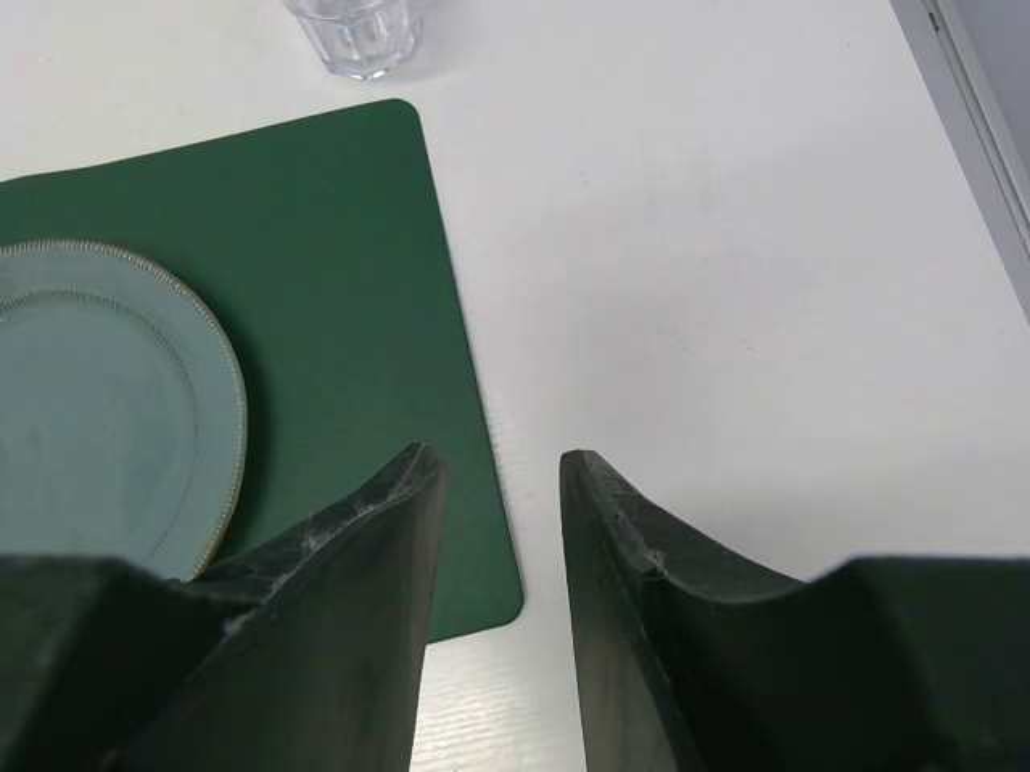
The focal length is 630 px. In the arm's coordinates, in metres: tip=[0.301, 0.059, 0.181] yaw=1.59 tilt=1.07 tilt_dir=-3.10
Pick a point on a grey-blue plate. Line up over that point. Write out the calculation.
Grey-blue plate: at (123, 402)
Spot straight below the gripper: (515, 487)
Error right in the image ≈ -0.203 m
Error up in the image ≈ 0.041 m
Image right, in the arm's axes = (cos(yaw), sin(yaw)) = (cos(1.59), sin(1.59)) = (-0.019, 1.000)
Image up, in the arm's axes = (-sin(yaw), cos(yaw)) = (-1.000, -0.019)
Move = error right × image right + error up × image up = -0.203 × (-0.019, 1.000) + 0.041 × (-1.000, -0.019) = (-0.037, -0.204) m
Goal = tip + move = (0.301, 0.059) + (-0.037, -0.204) = (0.264, -0.145) m
Length of the move = √((-0.037)² + (-0.204)²) = 0.207 m
Lined up before moving (within 0.02 m)? 0.207 ≥ 0.02, so no
